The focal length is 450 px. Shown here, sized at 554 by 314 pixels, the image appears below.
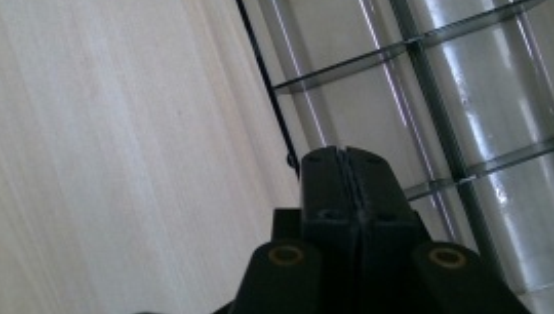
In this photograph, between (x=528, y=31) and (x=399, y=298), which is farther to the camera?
(x=528, y=31)

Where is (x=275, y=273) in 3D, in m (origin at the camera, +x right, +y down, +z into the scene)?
(0.000, 0.018, 0.068)

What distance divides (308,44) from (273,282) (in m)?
0.153

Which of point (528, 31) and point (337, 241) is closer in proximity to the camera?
point (337, 241)

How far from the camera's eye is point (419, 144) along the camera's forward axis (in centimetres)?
19.8

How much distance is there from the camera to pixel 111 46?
0.208 metres

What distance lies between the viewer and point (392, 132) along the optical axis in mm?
199

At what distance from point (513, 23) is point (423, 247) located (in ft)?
0.539

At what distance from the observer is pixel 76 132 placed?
0.687ft

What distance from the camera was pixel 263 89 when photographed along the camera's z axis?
0.204 meters

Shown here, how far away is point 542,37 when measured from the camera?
0.194 m

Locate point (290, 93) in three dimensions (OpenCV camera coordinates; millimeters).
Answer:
(6, -29, 201)

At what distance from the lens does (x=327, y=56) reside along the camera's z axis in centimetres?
20.0

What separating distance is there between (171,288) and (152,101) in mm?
86

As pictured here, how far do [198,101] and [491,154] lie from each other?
0.135m

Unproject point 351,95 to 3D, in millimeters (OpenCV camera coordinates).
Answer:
(34, -28, 200)

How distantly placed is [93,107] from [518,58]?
19.5 centimetres

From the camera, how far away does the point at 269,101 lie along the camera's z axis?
20.4cm

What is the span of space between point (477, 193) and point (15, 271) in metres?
0.214

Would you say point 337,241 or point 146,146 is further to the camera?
point 146,146

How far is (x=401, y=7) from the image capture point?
19.8 centimetres
